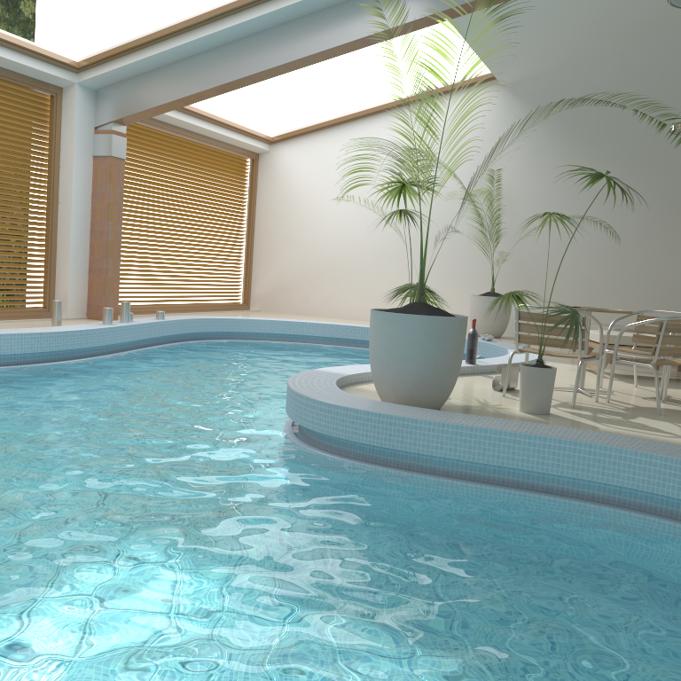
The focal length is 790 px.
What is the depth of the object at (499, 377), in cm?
653.0
